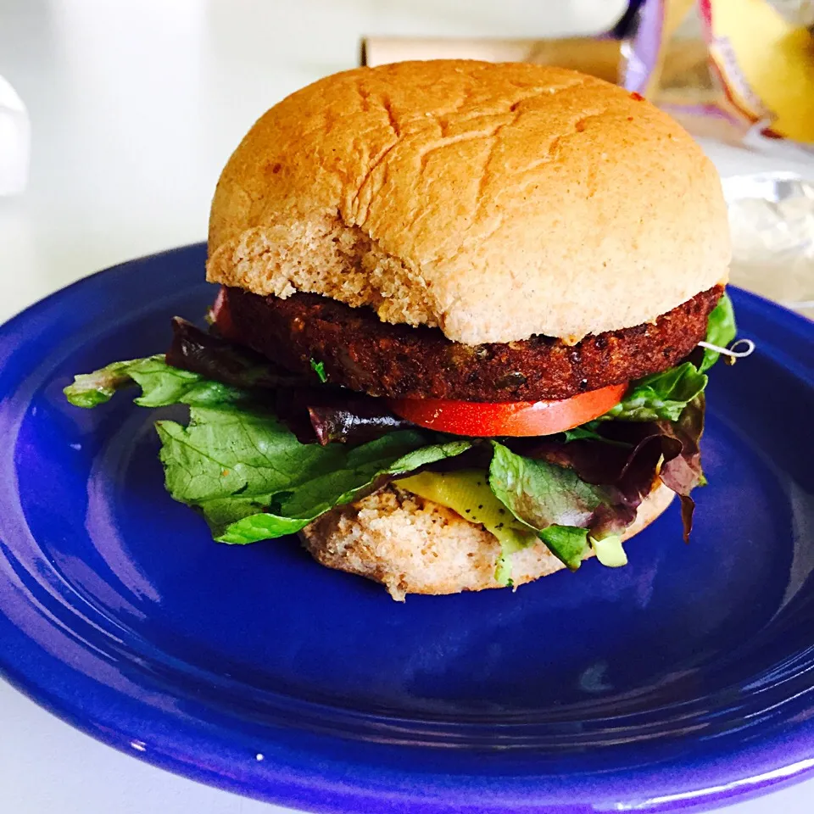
What's the camera depth reading for the veggie burger? -> Estimated at 25 centimetres.
how far between the veggie burger at column 448, row 326 and the bottom bun half at column 432, row 543 -> 5 centimetres or so.
Compute the depth of the green lettuce leaf at column 252, row 451 in camera coordinates. -> The green lettuce leaf at column 252, row 451 sits about 29 centimetres away.
